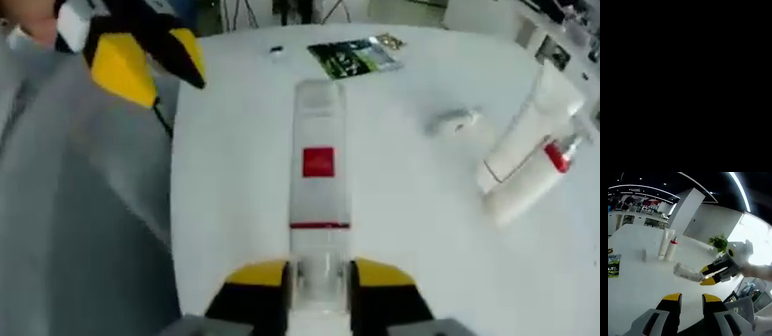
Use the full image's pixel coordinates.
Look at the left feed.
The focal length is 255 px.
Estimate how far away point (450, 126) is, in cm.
34.1
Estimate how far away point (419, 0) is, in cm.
316.3
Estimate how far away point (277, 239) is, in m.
0.236
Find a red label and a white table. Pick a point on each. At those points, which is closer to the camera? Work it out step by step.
Red label: at (318, 168), depth ≈ 11.7 cm
White table: at (398, 227), depth ≈ 25.5 cm
Compare the depths: 11.7 < 25.5
Closer: red label
